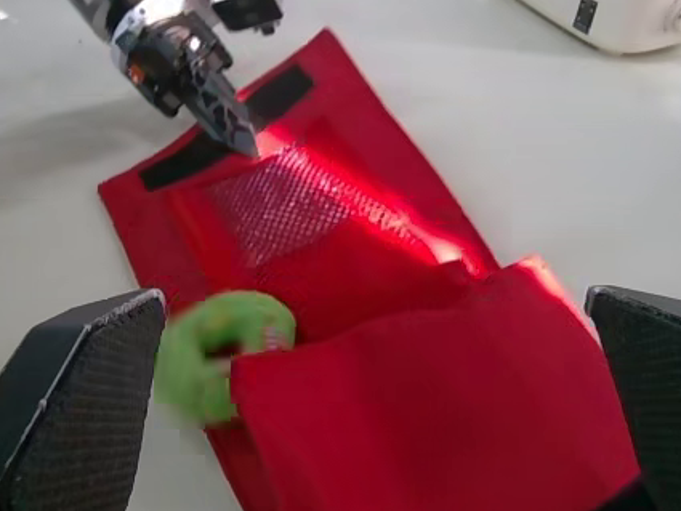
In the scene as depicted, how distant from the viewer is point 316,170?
372 mm

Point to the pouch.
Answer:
(436, 402)

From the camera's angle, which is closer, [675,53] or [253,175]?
[253,175]

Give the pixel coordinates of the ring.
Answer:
(217, 351)

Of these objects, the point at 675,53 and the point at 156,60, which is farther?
the point at 675,53

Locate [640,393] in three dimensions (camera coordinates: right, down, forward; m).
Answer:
(0.042, 0.020, 0.088)

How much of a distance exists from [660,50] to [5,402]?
2.118 feet

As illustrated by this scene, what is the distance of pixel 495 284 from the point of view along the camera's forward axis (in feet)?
0.922

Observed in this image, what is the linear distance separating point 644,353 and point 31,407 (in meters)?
0.078

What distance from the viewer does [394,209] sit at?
35.4 centimetres

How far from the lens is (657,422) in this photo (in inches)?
3.28

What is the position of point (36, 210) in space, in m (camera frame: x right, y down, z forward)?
(-0.190, -0.028, 0.378)

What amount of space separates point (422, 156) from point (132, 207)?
180mm

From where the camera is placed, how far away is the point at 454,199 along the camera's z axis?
14.56 inches

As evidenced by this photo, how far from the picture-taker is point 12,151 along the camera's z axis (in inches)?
16.42

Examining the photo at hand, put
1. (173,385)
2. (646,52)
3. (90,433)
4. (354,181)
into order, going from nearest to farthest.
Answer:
1. (90,433)
2. (173,385)
3. (354,181)
4. (646,52)

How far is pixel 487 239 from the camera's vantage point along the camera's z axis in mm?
365

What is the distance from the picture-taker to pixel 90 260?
0.349 m
